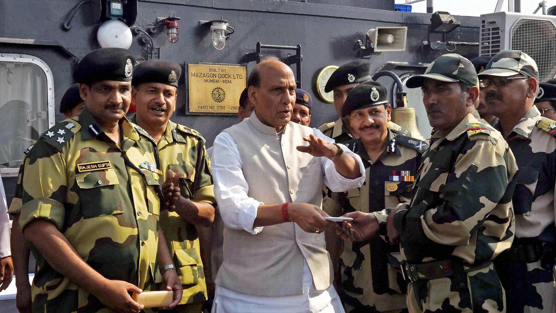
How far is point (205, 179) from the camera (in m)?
3.27
